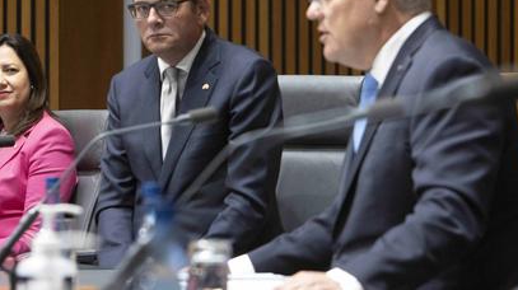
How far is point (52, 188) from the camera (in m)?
3.829
